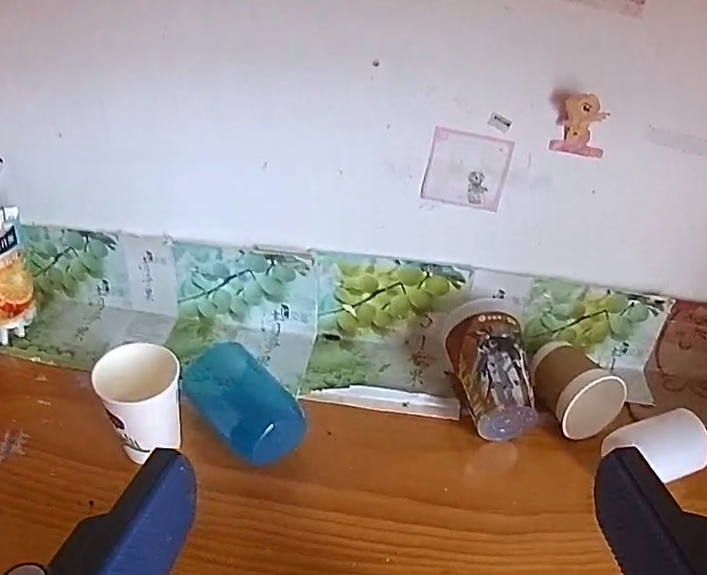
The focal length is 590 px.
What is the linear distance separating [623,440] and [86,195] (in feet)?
1.841

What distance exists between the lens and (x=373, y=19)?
44.5 cm

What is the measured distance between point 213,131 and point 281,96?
0.238 ft

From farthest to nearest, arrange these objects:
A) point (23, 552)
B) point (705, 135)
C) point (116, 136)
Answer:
point (116, 136), point (705, 135), point (23, 552)

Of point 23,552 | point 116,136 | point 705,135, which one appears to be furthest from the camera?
point 116,136

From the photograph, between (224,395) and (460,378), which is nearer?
(224,395)

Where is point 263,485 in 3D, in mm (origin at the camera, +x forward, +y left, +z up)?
(452, 74, -158)

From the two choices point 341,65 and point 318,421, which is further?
point 318,421

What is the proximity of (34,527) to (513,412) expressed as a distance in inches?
16.02

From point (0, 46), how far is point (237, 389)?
41.4cm

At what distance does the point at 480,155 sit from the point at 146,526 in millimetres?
460

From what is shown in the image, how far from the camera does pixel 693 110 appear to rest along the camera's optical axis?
1.455 feet

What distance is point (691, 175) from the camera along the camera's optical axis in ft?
1.562

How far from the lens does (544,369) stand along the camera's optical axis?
0.533m

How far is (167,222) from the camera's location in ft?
1.863

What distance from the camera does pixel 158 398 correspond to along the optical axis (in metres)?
0.415

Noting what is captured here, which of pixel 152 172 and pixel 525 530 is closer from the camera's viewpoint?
pixel 525 530

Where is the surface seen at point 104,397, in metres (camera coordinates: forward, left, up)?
(0.410, 0.188, -0.082)

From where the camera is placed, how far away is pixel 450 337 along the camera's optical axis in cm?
54.8

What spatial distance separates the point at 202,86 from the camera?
49.0 centimetres

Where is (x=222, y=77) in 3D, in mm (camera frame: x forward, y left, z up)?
(484, 116, 183)

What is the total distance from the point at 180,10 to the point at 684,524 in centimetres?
50.8

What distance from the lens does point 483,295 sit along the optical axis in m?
0.568
